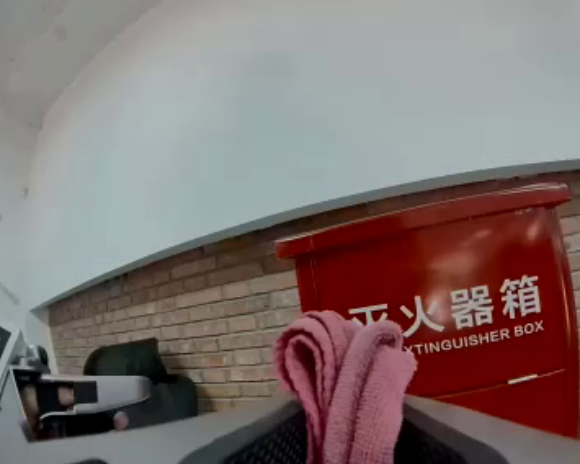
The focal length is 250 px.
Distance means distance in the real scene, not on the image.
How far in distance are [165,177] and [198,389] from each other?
81.1 cm

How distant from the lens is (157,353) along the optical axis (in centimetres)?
83.4

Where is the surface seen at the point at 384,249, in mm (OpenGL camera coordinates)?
(105, -18, -262)

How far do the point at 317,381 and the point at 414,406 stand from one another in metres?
0.039

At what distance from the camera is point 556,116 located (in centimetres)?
42.7

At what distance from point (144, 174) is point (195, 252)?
374 mm

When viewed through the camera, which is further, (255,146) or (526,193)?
(255,146)

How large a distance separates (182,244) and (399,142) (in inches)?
28.43

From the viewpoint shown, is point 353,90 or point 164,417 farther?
point 164,417

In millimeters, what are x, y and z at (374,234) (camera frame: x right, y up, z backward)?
(93, -1, -263)

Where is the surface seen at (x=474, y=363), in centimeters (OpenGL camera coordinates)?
(19.8, -14.1, -19.5)

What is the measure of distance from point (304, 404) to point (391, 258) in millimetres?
208

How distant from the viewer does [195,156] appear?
853mm

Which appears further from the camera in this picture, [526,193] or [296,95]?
[296,95]

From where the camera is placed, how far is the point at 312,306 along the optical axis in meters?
0.290

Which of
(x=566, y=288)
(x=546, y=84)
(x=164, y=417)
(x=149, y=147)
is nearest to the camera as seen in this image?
(x=566, y=288)

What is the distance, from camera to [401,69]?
2.062ft

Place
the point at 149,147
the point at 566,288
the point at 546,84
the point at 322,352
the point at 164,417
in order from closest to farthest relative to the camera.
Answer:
the point at 322,352 < the point at 566,288 < the point at 546,84 < the point at 164,417 < the point at 149,147

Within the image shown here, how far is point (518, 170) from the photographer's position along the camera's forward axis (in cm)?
48.1

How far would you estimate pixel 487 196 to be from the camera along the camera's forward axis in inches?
8.42

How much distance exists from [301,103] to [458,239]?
25.76 inches

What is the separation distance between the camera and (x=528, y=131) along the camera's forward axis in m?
0.457

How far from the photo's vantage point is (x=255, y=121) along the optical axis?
777 mm
